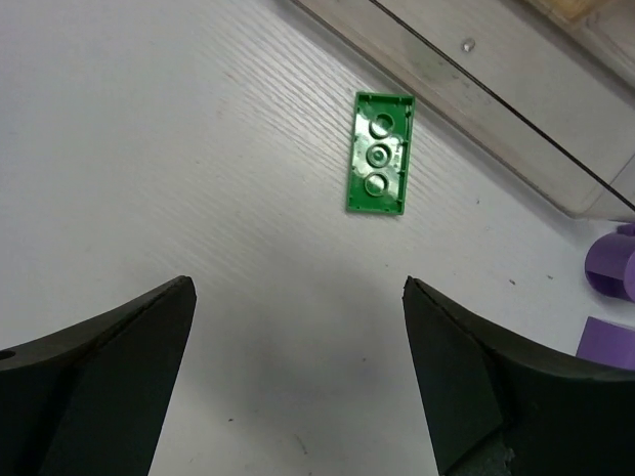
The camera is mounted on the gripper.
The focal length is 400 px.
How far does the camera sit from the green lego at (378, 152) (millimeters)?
223
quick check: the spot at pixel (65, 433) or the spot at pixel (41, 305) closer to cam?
spot at pixel (65, 433)
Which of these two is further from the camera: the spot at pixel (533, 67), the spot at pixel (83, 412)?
spot at pixel (533, 67)
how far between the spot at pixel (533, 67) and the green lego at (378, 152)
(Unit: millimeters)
98
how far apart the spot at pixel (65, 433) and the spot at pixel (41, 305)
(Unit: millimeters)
210
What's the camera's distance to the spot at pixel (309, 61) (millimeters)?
226
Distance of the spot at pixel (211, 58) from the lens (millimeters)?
227
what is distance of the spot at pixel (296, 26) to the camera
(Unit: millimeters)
224
